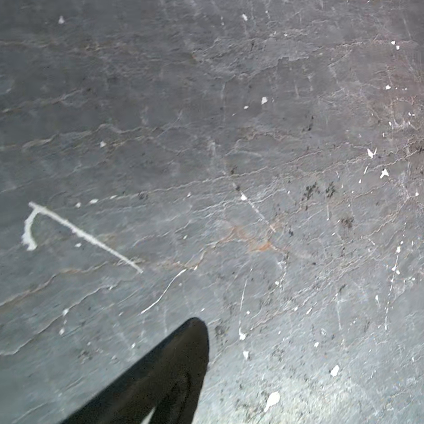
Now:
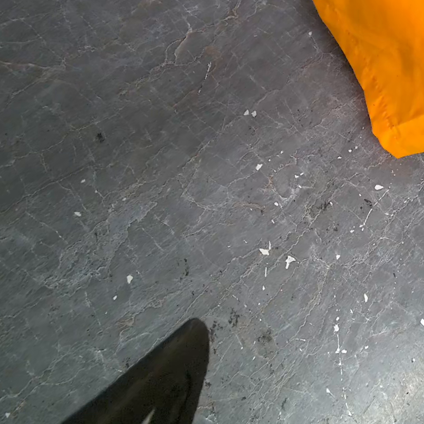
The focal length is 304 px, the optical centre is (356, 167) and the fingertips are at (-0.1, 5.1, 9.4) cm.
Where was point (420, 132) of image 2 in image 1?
out of view
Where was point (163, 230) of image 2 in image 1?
[305, 82]
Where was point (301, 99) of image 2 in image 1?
out of view
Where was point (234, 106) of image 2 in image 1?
[387, 31]
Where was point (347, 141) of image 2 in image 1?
out of view
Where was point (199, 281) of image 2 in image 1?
[316, 142]
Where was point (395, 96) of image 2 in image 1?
out of view
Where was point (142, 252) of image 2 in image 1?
[283, 87]
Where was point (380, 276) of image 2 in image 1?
out of view
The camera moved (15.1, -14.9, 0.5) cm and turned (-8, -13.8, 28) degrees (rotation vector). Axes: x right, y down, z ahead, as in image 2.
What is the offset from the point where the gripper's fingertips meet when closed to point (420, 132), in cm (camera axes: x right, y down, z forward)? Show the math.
In image 1: out of view, so can't triangulate
Depth by eye ≈ 27.9 cm
Right of the camera ≈ 5.9 cm
Down from the camera ≈ -3.0 cm
From the fingertips = (right, down, depth) − fingertips = (5.9, -3.0, 27.9) − (-0.1, 5.1, 9.4) = (6.0, -8.1, 18.5) cm
Between the fingers? no
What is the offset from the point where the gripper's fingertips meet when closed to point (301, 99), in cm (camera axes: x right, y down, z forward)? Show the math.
In image 1: out of view, so can't triangulate
Depth by eye ≈ 32.1 cm
Right of the camera ≈ -5.9 cm
Down from the camera ≈ -6.7 cm
From the fingertips = (right, down, depth) − fingertips = (-5.9, -6.7, 32.1) − (-0.1, 5.1, 9.4) = (-5.8, -11.8, 22.7) cm
Between the fingers? no
